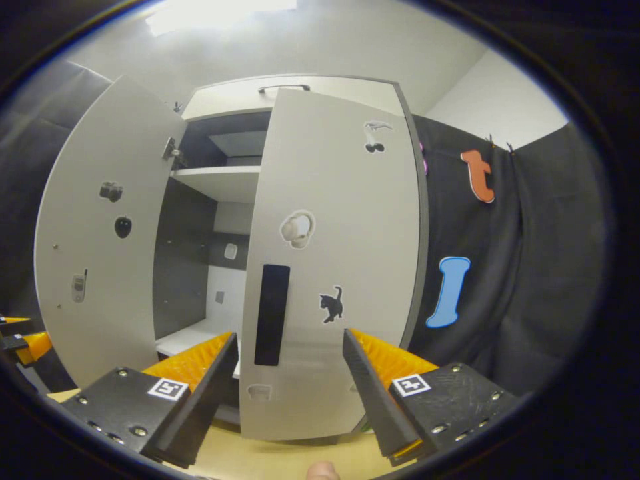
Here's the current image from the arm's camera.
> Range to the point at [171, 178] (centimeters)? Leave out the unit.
35.8
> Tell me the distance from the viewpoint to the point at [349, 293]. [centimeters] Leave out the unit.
28.2
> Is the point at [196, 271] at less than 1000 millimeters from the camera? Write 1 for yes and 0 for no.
1
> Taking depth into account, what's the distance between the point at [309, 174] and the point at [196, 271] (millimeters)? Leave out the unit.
463
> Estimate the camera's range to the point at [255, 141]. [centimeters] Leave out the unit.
50.3
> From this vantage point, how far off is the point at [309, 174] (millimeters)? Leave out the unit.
274
